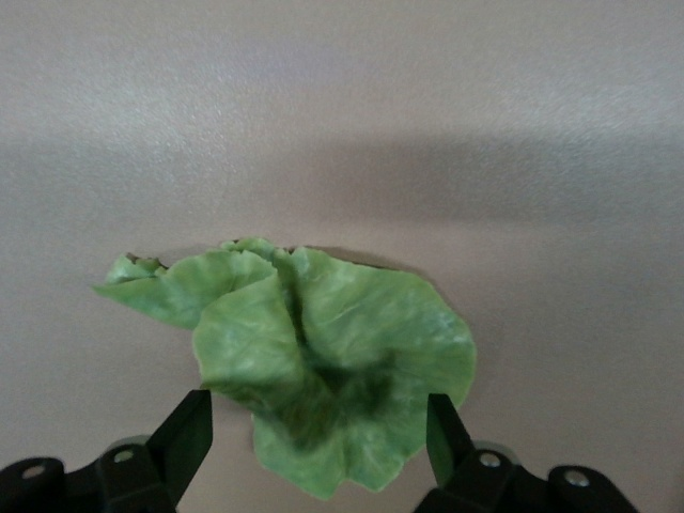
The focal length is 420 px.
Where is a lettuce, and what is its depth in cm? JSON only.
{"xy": [336, 347], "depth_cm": 15.3}
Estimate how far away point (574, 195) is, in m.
0.156
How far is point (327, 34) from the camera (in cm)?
14.2
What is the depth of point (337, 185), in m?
0.155
